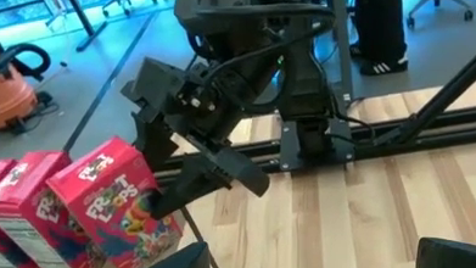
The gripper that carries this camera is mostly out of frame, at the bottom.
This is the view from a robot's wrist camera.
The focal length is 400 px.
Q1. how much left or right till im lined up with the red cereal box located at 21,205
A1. The side offset from the fingertips to the red cereal box located at 21,205 works out to 21.5 cm left.

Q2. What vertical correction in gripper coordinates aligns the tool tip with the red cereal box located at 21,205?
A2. The TCP, moving up or down in the tool frame to center on the red cereal box located at 21,205, needs to go 6.3 cm down.

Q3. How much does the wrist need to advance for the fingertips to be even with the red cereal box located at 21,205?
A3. Depth-wise, along the approach, the red cereal box located at 21,205 lies in front of the fingers by 19.4 cm.

